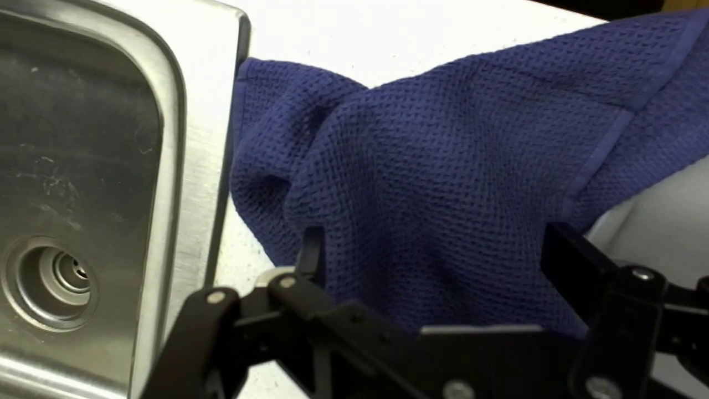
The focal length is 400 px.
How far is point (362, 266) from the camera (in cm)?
20.5
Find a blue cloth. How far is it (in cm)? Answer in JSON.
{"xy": [432, 164], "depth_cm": 21.0}
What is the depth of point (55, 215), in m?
0.432
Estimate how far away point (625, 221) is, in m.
0.236
